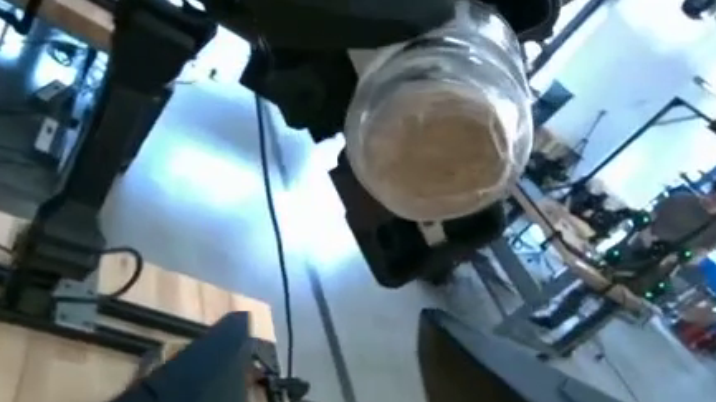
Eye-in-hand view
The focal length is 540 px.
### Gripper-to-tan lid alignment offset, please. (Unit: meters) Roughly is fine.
0.02 metres to the right and 0.04 metres up to line up with the tan lid.

